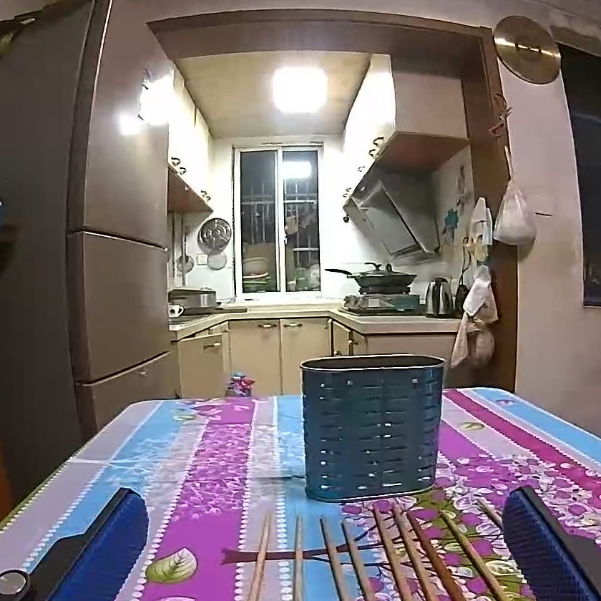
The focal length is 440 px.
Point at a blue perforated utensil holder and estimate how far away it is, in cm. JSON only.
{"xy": [373, 411], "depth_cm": 43.4}
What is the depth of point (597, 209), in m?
1.681
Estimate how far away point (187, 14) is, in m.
1.354
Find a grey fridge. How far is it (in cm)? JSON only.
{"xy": [43, 101], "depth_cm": 80.8}
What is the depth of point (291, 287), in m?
3.887
